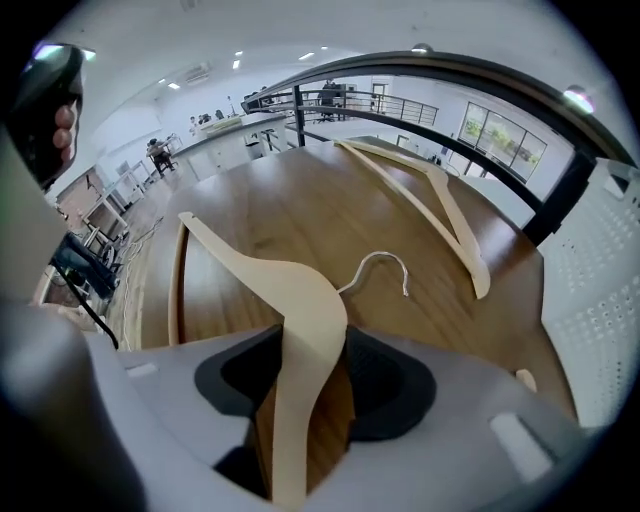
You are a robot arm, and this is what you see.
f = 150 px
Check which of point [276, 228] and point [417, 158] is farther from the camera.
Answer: point [417, 158]
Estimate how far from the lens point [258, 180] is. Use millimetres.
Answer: 270
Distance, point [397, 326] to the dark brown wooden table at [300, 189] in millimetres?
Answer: 232
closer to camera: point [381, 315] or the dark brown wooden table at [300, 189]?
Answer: point [381, 315]
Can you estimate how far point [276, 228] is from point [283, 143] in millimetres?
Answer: 1149
